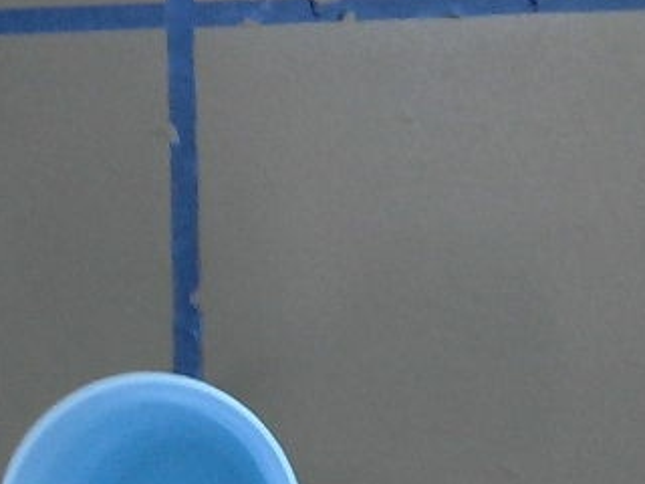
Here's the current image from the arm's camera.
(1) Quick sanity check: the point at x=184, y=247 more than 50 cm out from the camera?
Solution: No.
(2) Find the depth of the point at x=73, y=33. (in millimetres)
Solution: 337 mm.
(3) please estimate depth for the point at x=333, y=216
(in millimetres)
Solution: 328 mm.
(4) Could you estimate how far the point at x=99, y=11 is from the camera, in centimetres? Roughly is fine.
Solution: 34 cm.
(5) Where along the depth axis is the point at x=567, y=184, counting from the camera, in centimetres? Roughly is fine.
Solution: 33 cm.
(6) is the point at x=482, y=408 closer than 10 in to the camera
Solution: No.
